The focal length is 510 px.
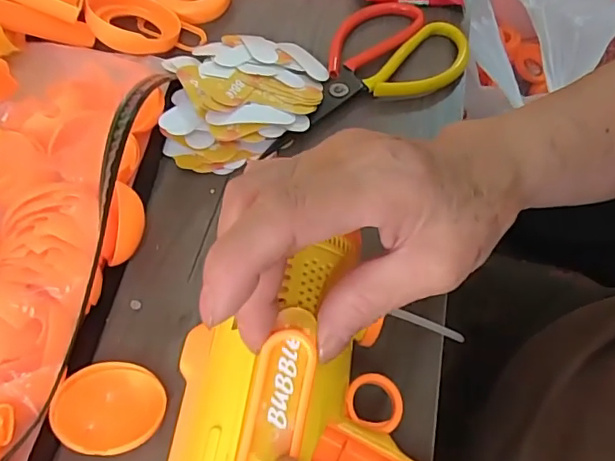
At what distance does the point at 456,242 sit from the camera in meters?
0.173

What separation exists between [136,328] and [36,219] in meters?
0.069

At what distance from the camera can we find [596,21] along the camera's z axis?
487 millimetres

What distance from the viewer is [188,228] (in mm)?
290

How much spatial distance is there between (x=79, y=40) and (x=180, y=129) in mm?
108

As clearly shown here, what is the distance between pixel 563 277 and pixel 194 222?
297 mm

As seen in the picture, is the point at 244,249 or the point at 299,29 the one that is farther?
the point at 299,29

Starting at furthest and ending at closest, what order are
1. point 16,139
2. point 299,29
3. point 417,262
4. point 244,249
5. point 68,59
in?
point 299,29 > point 68,59 > point 16,139 > point 417,262 > point 244,249

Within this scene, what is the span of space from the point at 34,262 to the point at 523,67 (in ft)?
2.285

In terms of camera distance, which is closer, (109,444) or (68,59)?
(109,444)

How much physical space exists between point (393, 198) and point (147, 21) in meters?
0.284

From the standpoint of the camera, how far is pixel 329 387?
0.198m

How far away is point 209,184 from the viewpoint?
301mm

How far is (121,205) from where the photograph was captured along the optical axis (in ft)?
0.876

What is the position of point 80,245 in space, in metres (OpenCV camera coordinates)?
(-0.105, 0.007, 0.246)

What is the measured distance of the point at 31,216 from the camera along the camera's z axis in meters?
0.252

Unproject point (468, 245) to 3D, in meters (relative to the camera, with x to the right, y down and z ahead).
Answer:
(0.056, 0.005, 0.175)

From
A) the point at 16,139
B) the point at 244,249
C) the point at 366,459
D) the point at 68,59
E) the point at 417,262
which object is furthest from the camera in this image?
the point at 68,59

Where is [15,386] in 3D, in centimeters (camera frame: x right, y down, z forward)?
(-11.0, 5.8, 20.5)

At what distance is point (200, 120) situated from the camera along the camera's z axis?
0.978 feet

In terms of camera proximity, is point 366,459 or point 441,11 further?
point 441,11

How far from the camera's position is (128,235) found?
0.266 metres

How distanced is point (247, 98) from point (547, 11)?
36.0 cm
